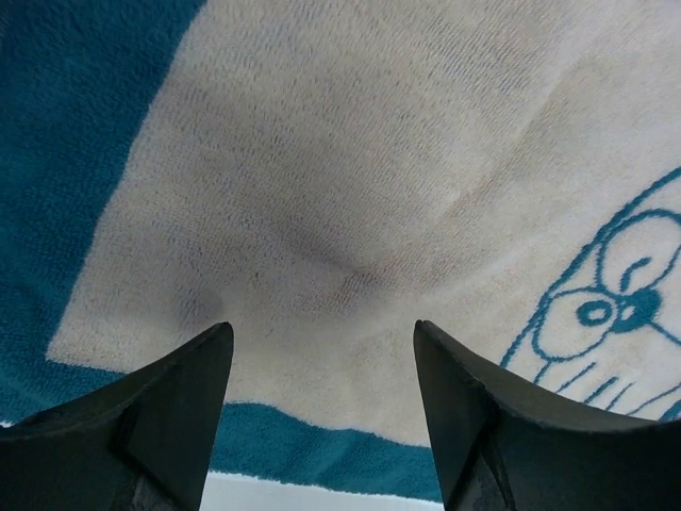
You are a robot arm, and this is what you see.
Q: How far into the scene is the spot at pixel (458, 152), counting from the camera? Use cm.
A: About 15.3 cm
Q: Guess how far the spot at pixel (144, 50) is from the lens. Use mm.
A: About 114 mm
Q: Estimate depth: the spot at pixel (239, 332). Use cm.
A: About 16.8 cm
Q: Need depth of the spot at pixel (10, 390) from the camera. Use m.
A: About 0.153 m
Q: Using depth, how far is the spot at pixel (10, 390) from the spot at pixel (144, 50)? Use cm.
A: About 13.3 cm
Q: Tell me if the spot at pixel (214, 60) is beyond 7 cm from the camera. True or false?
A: True
